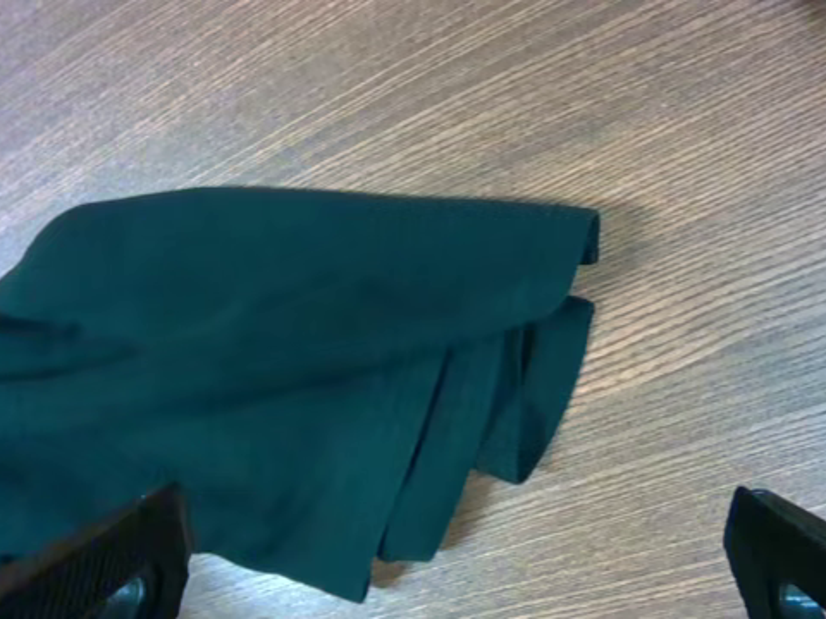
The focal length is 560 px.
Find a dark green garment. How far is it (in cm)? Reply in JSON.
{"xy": [295, 351], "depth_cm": 24.1}
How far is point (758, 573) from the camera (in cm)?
8.6
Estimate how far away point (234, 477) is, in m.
0.244
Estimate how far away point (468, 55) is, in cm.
24.4
